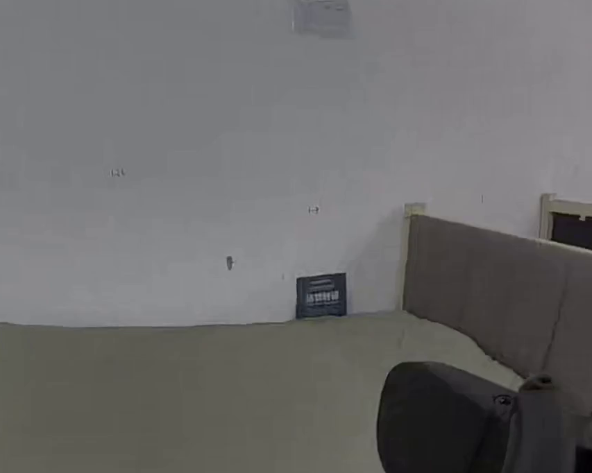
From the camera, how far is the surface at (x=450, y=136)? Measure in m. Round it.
approx. 1.4 m
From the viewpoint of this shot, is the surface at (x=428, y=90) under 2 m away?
yes
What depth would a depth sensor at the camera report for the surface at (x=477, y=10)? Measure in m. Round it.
approx. 1.4 m
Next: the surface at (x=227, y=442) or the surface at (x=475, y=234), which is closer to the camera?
the surface at (x=227, y=442)
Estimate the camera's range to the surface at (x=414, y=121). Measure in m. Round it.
approx. 1.3 m
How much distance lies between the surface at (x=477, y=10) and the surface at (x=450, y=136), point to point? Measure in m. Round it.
approx. 0.6 m
